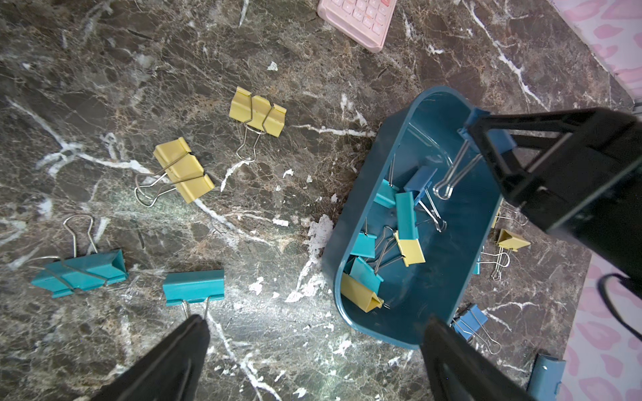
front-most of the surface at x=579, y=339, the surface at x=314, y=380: surface at x=314, y=380
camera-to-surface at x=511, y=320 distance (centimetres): 40.4
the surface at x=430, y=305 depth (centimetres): 26.3
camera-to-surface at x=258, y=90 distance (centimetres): 22.5
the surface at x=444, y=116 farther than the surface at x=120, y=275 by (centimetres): 6.1
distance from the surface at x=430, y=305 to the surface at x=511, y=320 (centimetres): 27.4
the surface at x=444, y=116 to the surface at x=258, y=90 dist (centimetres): 20.6
